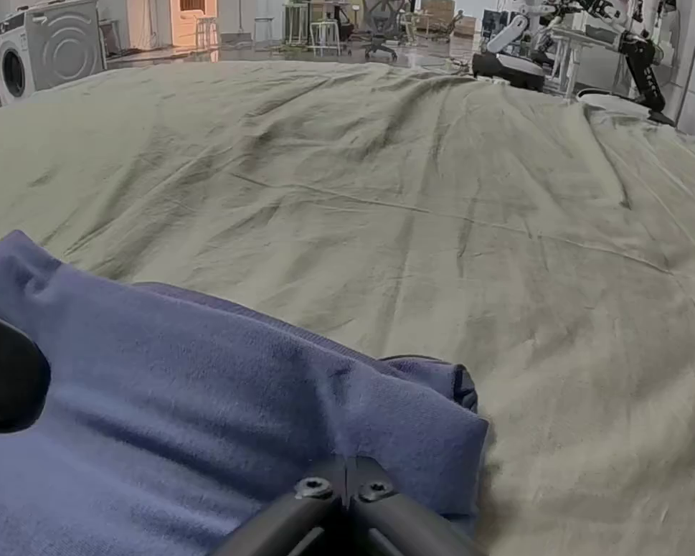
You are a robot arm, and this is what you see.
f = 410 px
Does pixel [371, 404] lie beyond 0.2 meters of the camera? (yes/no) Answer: No.
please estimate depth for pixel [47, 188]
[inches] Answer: 12 inches.
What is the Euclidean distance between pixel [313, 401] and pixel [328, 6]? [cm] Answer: 622 centimeters.
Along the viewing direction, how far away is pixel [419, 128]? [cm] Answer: 45 centimeters.
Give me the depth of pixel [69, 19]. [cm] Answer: 180 centimeters.
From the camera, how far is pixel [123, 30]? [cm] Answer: 574 centimeters.
